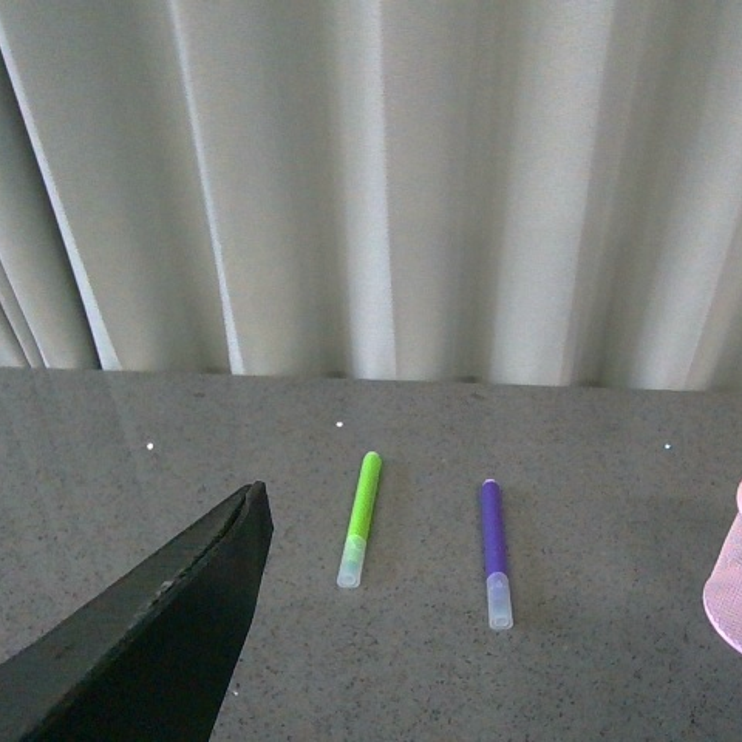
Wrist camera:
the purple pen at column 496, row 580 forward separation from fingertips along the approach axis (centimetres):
22.1
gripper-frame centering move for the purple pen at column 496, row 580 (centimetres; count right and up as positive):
1.9, -26.2
